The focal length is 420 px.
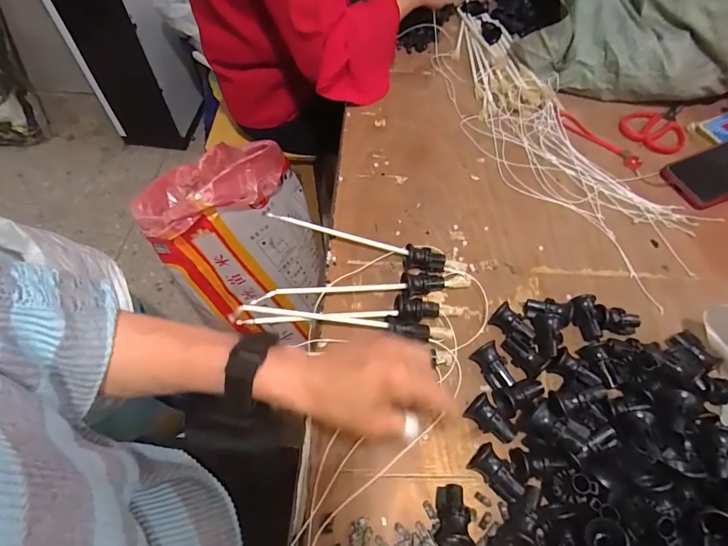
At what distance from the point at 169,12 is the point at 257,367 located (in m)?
1.160

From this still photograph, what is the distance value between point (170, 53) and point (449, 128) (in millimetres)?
1028

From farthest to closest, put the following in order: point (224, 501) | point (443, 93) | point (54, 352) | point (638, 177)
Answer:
point (443, 93), point (638, 177), point (224, 501), point (54, 352)

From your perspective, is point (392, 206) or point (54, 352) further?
point (392, 206)

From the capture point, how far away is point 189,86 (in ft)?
4.450

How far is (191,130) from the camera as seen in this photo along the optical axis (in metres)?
1.493

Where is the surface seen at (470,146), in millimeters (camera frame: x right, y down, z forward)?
(158, -187, 620)

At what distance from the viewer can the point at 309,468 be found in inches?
14.95

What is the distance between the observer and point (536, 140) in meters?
0.636

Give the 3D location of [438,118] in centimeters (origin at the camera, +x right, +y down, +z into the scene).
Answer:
(11.7, -24.3, 65.8)

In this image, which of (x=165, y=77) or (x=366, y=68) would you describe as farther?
(x=165, y=77)

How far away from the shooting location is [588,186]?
58.0 cm

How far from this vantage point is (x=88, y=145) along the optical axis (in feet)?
4.937

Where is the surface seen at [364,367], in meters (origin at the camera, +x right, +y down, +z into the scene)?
(0.000, 0.070, 0.311)

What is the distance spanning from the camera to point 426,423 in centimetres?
40.6

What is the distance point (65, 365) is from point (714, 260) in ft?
2.251

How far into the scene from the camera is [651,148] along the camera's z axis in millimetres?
630

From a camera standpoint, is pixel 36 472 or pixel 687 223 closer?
pixel 36 472

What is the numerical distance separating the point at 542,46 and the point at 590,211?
0.287 m

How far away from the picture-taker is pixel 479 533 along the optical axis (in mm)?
361

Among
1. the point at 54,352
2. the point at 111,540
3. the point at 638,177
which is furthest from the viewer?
the point at 638,177

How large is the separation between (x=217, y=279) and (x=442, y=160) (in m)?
0.465

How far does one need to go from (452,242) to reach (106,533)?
435mm
